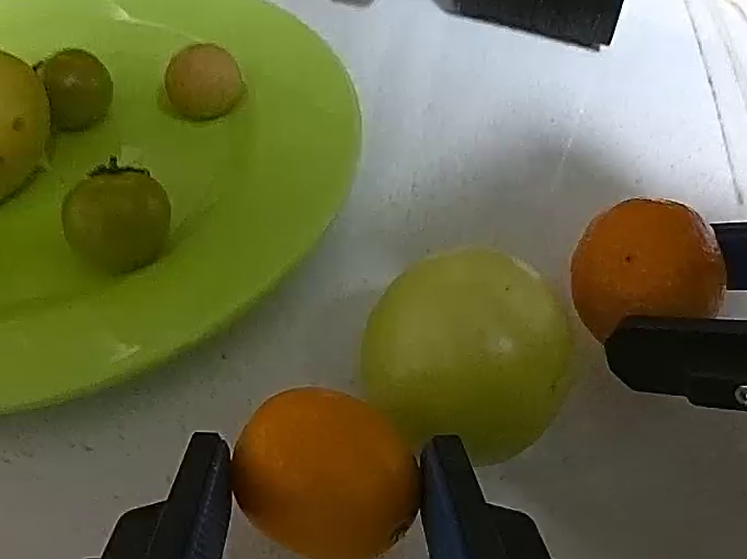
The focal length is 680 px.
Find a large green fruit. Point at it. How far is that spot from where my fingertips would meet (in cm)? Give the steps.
Where the fingertips would meet: at (323, 456), depth ≈ 13.1 cm
Large green fruit: at (470, 335), depth ≈ 13.2 cm
Forward = object depth - fingertip depth = 13.2 - 13.1 = 0.1 cm
Right of the fingertips ≈ 2.9 cm
Down from the fingertips ≈ -2.4 cm
Straight-line distance = sqrt(forward^2 + right^2 + down^2) = sqrt(0.1^2 + 2.9^2 + (-2.4)^2) = 3.8 cm
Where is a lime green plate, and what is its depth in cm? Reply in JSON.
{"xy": [31, 326], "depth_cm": 16.1}
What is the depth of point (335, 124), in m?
0.21
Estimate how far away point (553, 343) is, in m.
0.14
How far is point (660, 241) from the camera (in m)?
0.14
